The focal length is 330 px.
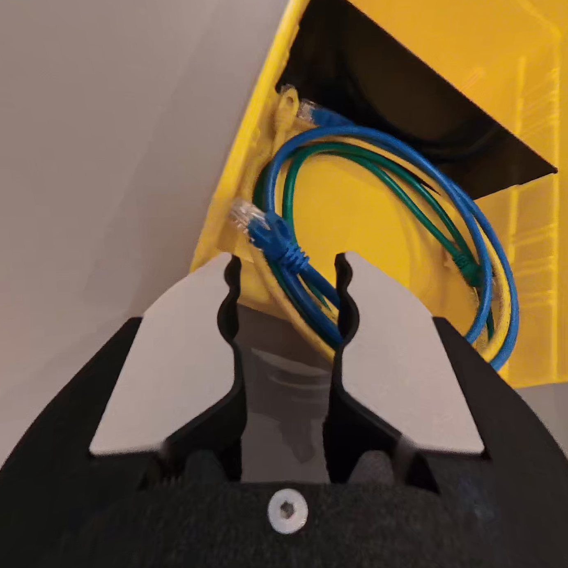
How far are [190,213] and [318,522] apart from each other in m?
0.179

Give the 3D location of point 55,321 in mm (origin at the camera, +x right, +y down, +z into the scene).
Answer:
(-110, 18, 163)

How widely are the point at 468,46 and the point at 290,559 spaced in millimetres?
380

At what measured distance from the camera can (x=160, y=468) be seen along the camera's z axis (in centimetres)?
6.3

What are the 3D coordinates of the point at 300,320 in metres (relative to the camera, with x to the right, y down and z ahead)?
(0.008, 0.016, 0.145)

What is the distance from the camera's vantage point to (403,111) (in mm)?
212

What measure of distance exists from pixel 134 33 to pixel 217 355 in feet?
0.736

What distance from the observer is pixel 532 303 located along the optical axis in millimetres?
205

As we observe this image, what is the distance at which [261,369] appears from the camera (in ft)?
0.651

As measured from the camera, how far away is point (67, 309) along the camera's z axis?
0.166m

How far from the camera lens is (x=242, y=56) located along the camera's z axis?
23.2cm

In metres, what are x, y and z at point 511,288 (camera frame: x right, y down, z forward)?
(0.146, 0.003, 0.208)

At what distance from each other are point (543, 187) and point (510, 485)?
0.245 meters

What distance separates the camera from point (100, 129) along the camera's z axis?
18.7 centimetres

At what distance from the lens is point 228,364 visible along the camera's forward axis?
0.258ft

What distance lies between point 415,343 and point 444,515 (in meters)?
0.041

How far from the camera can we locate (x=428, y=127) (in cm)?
21.9
